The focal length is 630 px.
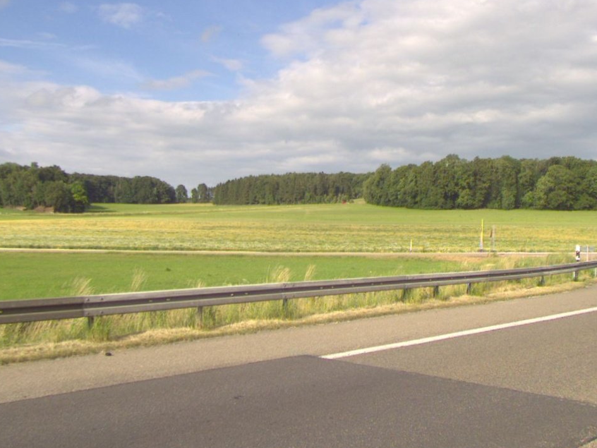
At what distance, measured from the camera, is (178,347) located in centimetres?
893

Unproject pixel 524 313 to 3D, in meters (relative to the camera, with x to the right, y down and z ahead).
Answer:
(4.74, 1.82, 13.32)

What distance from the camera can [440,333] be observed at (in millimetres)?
10451

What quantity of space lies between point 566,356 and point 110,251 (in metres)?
62.7

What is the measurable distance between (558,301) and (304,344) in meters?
9.20

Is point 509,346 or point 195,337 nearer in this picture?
point 509,346

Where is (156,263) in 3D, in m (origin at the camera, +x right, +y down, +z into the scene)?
(-12.52, 3.33, 54.59)

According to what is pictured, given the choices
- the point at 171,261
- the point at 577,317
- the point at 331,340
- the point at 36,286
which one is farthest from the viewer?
the point at 171,261

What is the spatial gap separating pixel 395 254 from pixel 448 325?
51.7m

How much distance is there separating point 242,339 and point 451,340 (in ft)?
10.6

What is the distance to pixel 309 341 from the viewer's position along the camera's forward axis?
9545 millimetres

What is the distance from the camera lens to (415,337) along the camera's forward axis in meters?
10.1

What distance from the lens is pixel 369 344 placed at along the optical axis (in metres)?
9.42

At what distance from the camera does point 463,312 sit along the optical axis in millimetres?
13348

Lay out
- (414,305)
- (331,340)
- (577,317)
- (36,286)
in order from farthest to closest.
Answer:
1. (36,286)
2. (414,305)
3. (577,317)
4. (331,340)

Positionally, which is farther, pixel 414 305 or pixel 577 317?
pixel 414 305

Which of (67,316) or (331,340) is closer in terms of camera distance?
(67,316)

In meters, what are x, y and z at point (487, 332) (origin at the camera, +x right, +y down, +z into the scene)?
(3.14, 1.75, 10.52)

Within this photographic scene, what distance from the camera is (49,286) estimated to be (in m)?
34.3

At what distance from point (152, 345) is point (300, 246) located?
226 ft

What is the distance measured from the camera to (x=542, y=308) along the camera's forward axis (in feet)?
47.2

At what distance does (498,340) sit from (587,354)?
1.44 metres

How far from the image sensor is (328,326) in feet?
36.9
